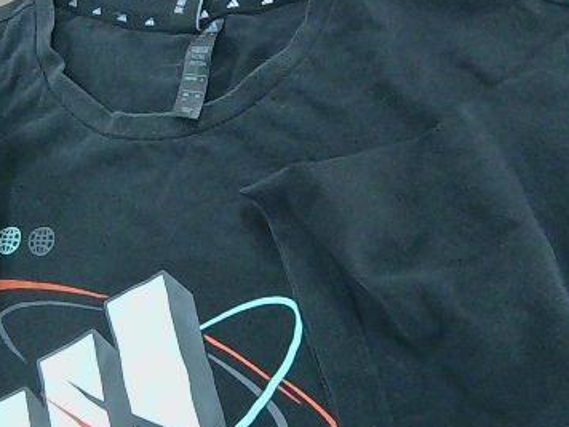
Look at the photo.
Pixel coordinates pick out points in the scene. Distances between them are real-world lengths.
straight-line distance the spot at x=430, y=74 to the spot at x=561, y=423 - 175mm
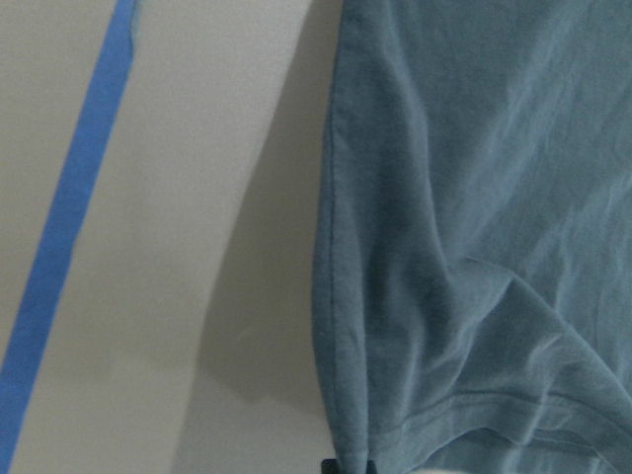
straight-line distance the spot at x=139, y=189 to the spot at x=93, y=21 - 53mm
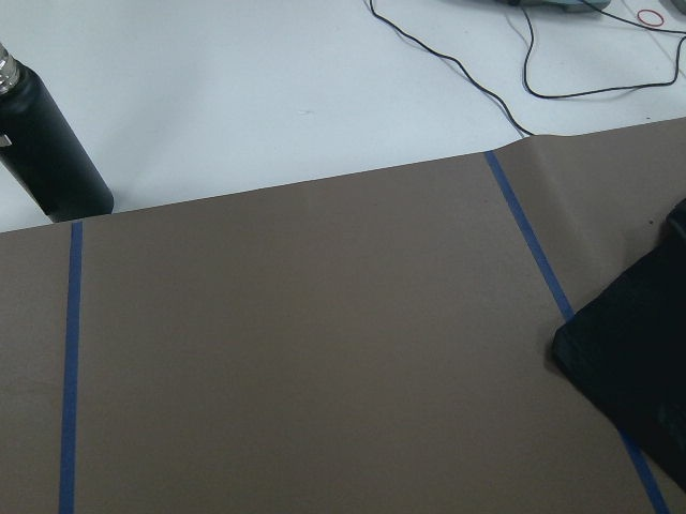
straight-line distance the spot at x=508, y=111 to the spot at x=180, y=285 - 498mm
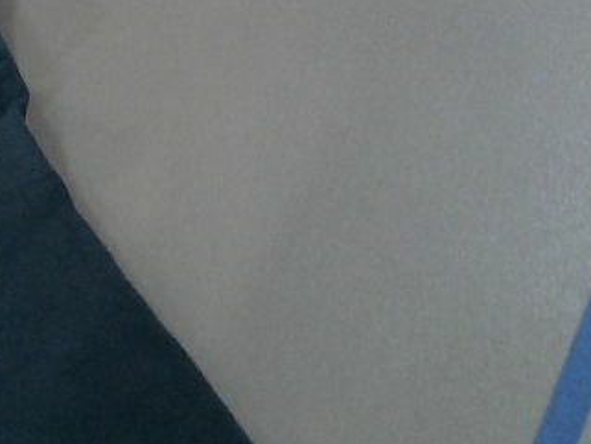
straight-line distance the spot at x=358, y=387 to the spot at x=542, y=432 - 48mm
